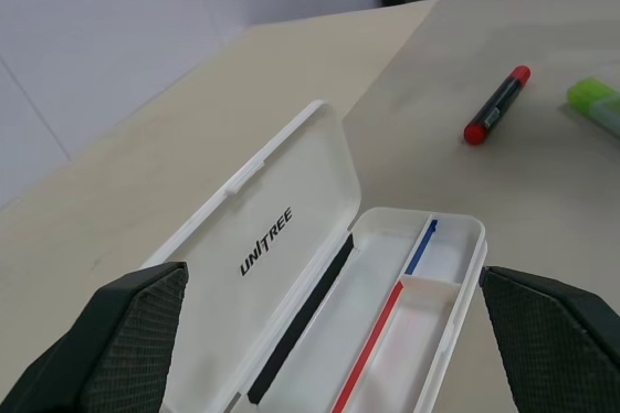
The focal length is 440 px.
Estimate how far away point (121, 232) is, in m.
0.43
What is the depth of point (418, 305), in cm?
24.3
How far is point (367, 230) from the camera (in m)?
0.30
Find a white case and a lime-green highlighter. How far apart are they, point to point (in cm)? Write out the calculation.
White case: pixel (386, 324), depth ~ 23.8 cm
Lime-green highlighter: pixel (595, 99), depth ~ 33.9 cm
Difference in the image plane ~ 24.7 cm
Depth difference = 33.9 - 23.8 = 10.1 cm
Straight-line distance = sqrt(difference in the image plane**2 + depth difference**2) = sqrt(24.7**2 + 10.1**2) = 26.7 cm
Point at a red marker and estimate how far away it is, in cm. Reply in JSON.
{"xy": [506, 94], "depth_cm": 37.3}
